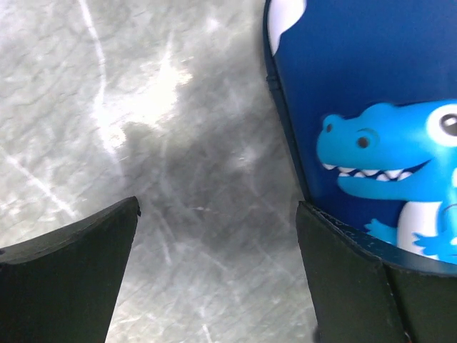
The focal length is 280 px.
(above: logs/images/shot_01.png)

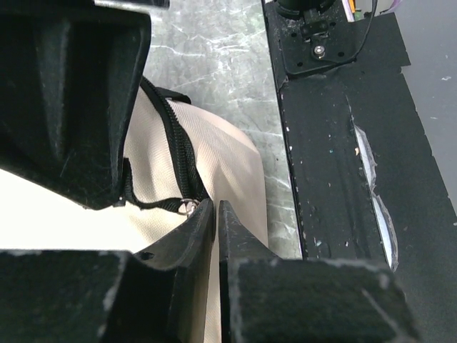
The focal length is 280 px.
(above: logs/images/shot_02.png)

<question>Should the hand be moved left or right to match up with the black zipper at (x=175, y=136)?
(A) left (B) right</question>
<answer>(A) left</answer>
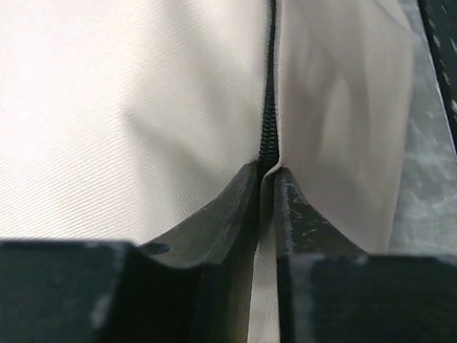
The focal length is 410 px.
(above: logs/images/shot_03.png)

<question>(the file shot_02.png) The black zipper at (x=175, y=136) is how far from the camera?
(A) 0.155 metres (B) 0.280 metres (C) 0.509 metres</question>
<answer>(A) 0.155 metres</answer>
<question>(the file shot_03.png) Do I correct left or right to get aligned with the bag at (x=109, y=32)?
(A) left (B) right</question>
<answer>(A) left</answer>
